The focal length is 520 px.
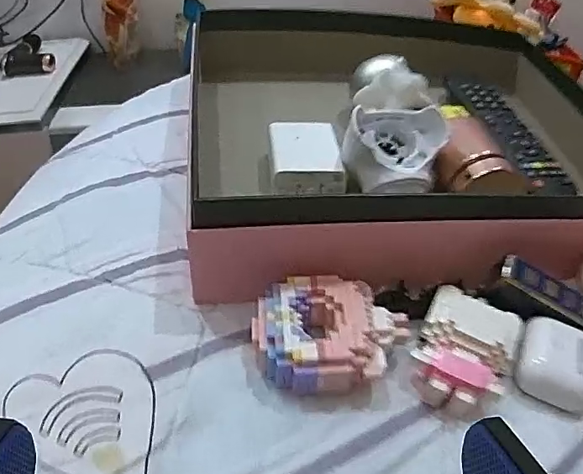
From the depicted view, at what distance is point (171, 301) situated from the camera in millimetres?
230

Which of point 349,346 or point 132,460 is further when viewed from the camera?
point 349,346

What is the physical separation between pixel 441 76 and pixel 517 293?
0.823 ft

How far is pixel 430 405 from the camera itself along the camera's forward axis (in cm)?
20.3

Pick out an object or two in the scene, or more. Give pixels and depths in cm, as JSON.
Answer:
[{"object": "smaller white-pink brick model", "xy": [463, 355], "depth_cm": 20.2}, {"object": "pink brick model", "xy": [316, 339], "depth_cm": 20.1}, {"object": "white charger", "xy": [305, 158], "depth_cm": 27.9}]

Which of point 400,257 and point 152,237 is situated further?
point 152,237

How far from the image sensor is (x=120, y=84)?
1025 millimetres

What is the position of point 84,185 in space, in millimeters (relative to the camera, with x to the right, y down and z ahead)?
(-121, -32, 286)

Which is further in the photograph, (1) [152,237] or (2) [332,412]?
(1) [152,237]

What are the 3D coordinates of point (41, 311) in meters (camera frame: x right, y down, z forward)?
(-0.114, 0.033, 0.217)

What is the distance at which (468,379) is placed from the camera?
195 millimetres

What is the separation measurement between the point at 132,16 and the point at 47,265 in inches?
38.24

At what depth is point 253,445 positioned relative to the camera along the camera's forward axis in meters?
0.18

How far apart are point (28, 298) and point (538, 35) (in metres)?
1.09

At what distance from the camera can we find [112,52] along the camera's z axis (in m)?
1.09

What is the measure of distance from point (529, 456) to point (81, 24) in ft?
4.23

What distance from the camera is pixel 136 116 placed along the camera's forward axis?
1.146ft

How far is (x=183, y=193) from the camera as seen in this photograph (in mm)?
288
